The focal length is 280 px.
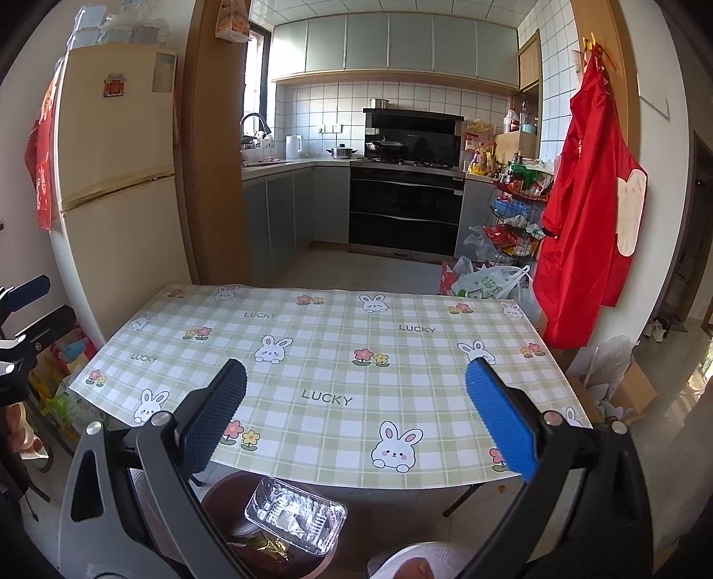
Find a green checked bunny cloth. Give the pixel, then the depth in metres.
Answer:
[330,370], 0.548 metres

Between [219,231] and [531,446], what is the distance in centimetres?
122.3

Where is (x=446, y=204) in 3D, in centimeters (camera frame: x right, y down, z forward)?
(70.6, -64.3, 203.4)

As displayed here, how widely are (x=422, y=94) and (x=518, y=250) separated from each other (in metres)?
1.770

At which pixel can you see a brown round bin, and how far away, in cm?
(223, 495), 37.1 cm

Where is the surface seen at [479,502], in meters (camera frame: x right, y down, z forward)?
(0.401, 0.714, 0.622)

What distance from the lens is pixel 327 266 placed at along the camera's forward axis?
2153mm

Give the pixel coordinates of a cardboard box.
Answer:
(624, 392)

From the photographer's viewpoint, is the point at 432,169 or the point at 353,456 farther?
the point at 432,169

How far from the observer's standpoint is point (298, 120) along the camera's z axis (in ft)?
8.127

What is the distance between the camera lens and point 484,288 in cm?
133.0

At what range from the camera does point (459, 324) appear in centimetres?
70.2

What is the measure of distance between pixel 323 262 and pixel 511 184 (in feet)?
4.944

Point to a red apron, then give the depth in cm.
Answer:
(584, 214), 58.8 cm

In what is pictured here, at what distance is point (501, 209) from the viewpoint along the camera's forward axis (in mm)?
1449

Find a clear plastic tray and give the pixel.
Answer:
[297, 515]

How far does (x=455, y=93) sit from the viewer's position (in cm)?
201.1

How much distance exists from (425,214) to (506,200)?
82.4 centimetres

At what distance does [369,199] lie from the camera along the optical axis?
7.134 ft

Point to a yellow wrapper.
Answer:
(268, 546)

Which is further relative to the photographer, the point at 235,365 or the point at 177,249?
the point at 177,249

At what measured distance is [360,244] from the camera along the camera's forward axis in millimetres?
2387
